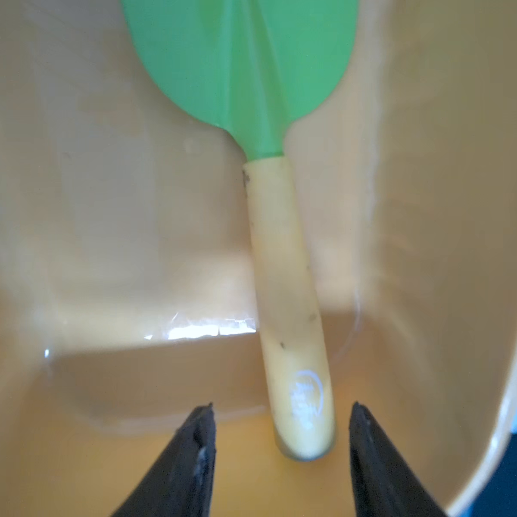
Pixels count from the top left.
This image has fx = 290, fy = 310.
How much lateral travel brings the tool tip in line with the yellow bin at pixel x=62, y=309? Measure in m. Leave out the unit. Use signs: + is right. -0.083
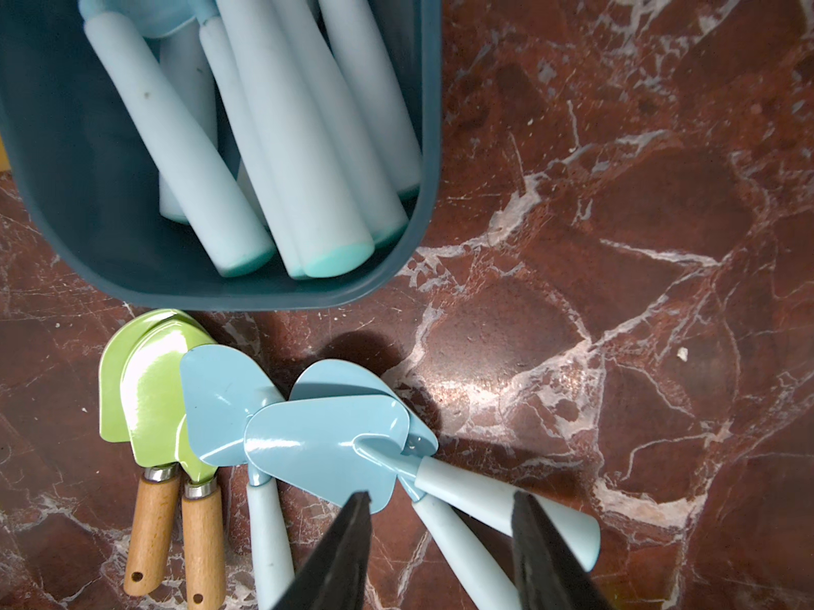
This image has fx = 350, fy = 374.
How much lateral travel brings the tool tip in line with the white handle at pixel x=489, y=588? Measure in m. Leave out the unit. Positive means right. +0.028
